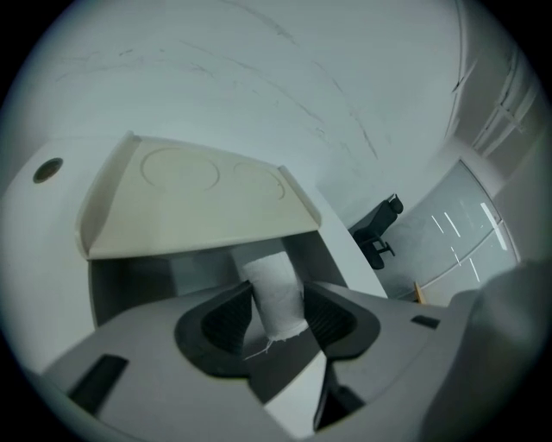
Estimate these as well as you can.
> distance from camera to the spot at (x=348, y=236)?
~414 mm
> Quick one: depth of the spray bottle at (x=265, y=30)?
I don't see the spray bottle anywhere in the frame.
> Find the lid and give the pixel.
(x=190, y=203)
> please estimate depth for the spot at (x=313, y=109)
~263 mm
